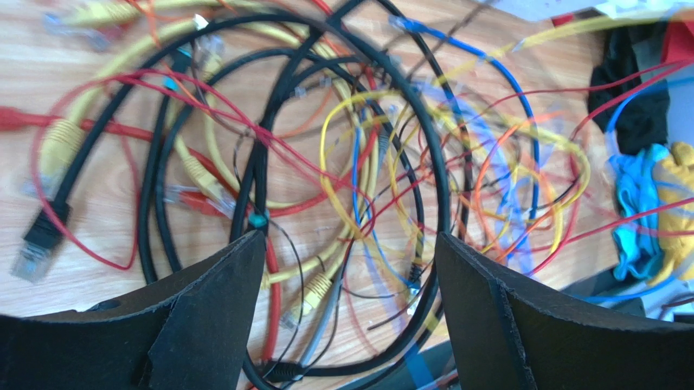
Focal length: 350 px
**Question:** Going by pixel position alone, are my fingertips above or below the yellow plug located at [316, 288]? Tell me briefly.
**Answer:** In the photo, the fingertips are above the yellow plug located at [316, 288].

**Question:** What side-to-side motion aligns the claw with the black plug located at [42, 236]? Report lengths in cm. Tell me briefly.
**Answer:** 15.8 cm to the left, roughly.

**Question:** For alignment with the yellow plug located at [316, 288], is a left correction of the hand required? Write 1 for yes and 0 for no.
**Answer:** 1

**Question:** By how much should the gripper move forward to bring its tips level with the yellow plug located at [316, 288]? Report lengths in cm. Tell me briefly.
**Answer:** 2.8 cm.

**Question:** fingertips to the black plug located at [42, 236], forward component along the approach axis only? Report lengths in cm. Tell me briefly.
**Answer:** Estimated 1.7 cm.

